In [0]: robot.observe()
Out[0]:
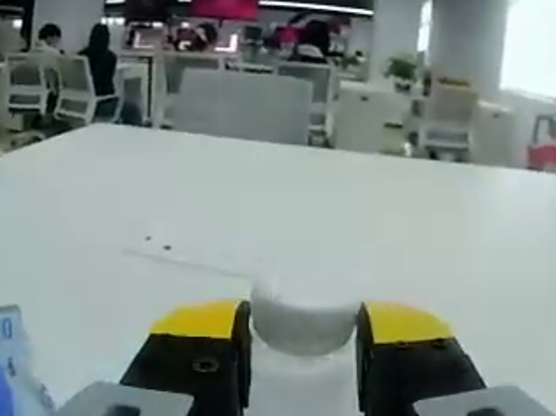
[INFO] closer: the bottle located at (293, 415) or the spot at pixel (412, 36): The bottle located at (293, 415)
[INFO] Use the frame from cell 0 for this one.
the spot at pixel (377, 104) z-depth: 286.5 centimeters
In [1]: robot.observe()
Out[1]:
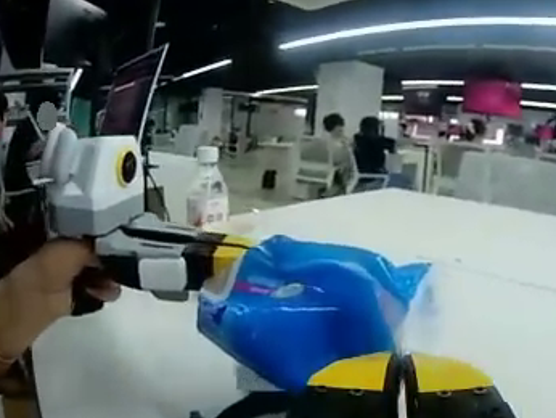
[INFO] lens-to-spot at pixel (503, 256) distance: 51.2 centimeters
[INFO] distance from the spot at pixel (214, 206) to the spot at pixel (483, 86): 338.5 centimeters
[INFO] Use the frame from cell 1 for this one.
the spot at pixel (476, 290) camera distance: 40.3 centimeters
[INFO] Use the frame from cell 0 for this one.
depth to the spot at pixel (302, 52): 243.1 centimeters
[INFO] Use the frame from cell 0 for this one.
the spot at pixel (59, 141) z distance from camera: 80.5 centimeters
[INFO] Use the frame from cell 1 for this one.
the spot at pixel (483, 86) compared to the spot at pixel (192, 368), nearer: The spot at pixel (192, 368)
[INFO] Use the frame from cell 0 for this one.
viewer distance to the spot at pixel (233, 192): 64.0 centimeters
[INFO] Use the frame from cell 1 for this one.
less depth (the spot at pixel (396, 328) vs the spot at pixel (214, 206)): The spot at pixel (396, 328)
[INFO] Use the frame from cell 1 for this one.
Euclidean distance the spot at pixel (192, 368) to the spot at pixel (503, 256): 54.0 centimeters
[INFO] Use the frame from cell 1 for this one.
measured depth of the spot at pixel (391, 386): 8.3 centimeters
